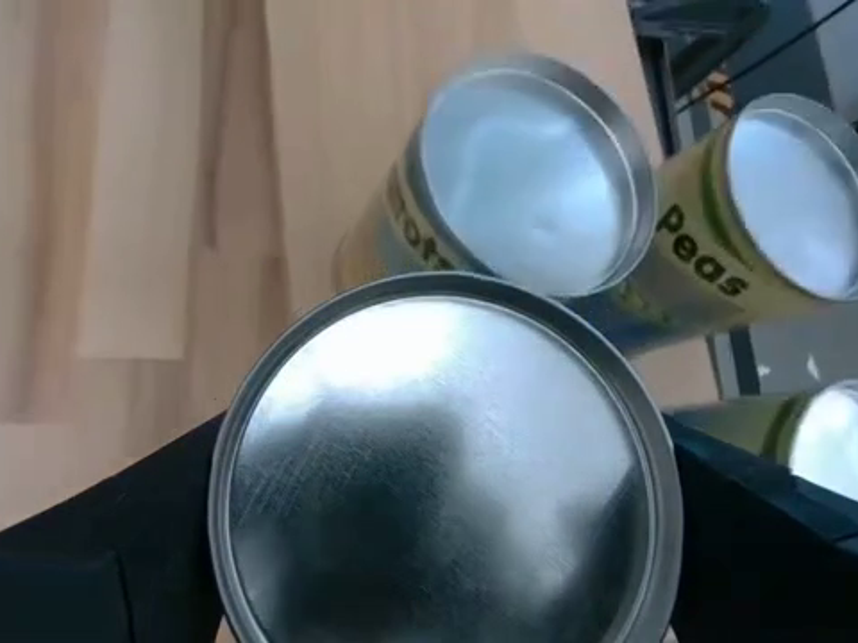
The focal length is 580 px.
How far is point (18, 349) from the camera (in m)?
0.230
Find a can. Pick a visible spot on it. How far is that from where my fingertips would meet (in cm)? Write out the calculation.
Where the fingertips would meet: at (439, 423), depth: about 10.9 cm
Can: at (445, 492), depth: about 8.5 cm
Ahead = object depth - fingertip depth = 8.5 - 10.9 = -2.4 cm
Right of the fingertips: about -0.1 cm
Down from the fingertips: about 0.6 cm
Distance = sqrt(ahead^2 + right^2 + down^2) = sqrt((-2.4)^2 + (-0.1)^2 + 0.6^2) = 2.5 cm
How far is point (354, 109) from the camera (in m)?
0.250
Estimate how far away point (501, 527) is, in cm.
8.5
